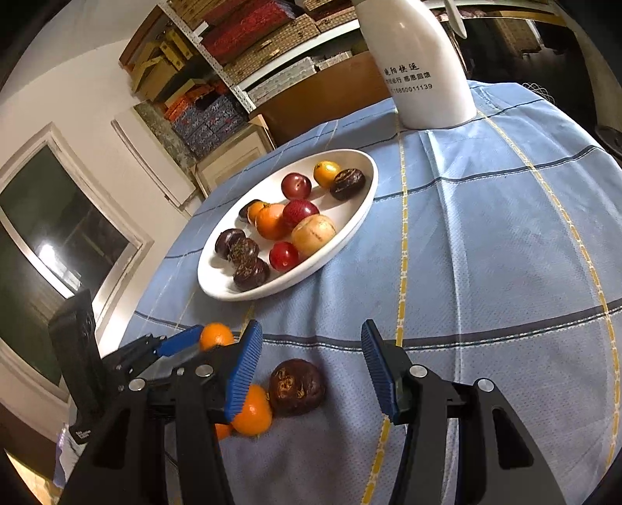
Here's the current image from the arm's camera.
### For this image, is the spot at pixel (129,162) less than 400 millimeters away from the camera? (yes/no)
no

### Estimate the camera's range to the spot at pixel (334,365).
about 155 millimeters

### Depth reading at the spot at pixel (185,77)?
about 1034 millimeters

